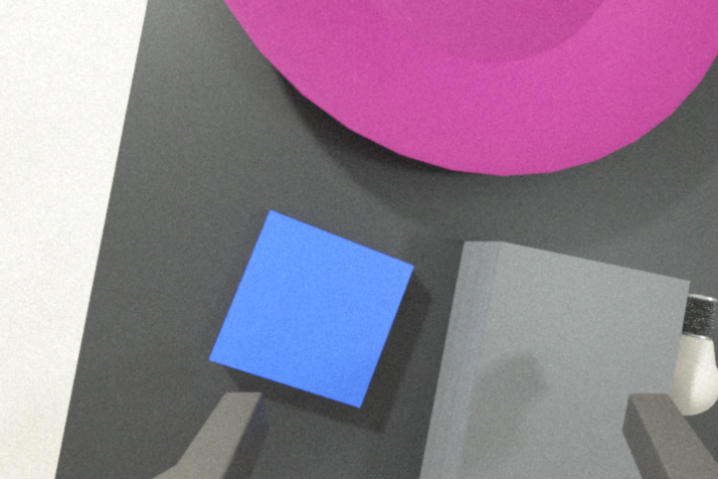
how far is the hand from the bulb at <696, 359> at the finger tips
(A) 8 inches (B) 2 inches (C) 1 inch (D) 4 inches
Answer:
D
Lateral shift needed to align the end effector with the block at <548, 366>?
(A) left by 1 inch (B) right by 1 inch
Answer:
B
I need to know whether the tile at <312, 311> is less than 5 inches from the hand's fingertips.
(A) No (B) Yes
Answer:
B
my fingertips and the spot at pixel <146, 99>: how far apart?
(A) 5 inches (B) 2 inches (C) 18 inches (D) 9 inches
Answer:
A
